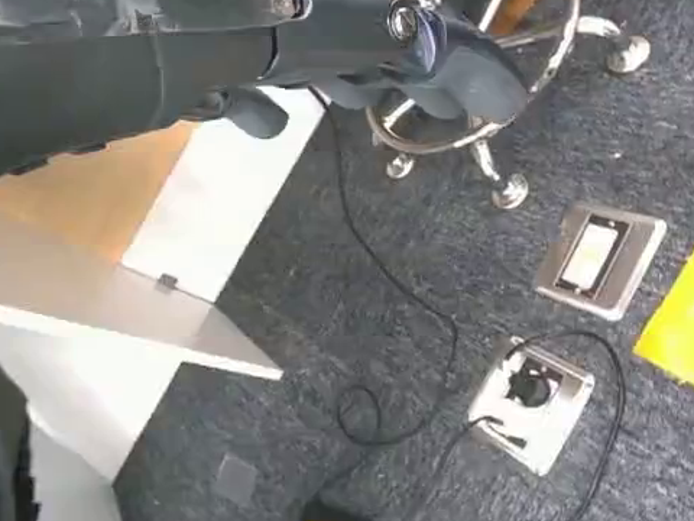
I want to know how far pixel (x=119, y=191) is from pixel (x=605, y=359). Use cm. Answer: 77.2 cm
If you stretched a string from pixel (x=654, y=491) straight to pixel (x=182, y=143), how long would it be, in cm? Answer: 85.4 cm
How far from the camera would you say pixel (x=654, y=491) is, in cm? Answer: 55.0 cm
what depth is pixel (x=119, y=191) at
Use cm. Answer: 101.4 cm
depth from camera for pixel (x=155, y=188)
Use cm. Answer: 104.6 cm
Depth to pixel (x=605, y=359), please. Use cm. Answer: 62.9 cm
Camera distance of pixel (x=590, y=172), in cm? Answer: 73.1 cm
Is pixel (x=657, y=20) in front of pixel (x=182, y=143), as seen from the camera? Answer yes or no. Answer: Yes
